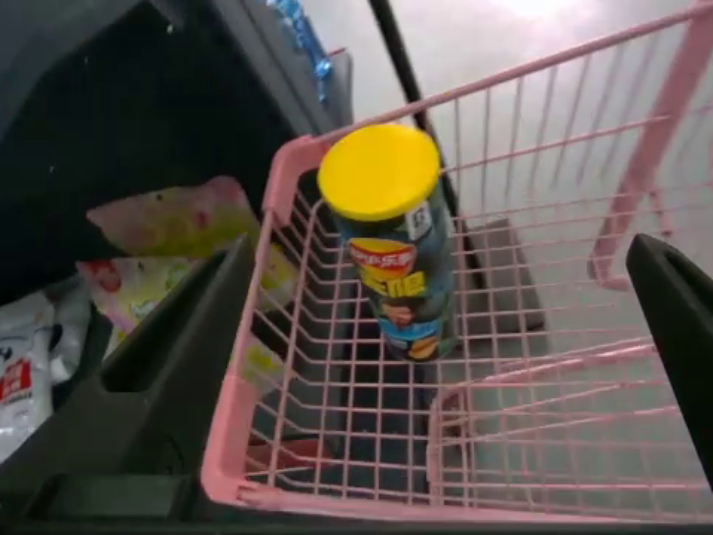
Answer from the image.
Checking: how far is the point at column 198, row 153 from my camera right now? [inches] Just the number.
Answer:
23.1
Checking: how far is the point at column 17, row 189 from my camera right now? [inches] Just the number.
Answer:
25.5
Checking: how far is the point at column 666, row 425 from my camera right now? [inches] Just the number.
Answer:
32.7
